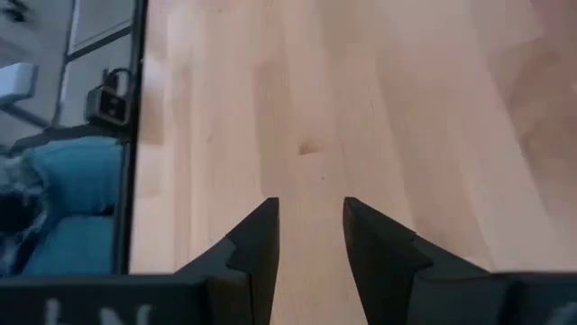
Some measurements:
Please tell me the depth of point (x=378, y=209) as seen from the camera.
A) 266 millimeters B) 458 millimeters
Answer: A)
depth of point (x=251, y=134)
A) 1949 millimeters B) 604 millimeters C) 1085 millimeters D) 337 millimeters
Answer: D)
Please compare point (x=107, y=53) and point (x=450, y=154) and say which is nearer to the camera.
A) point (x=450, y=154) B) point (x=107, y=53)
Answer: A)
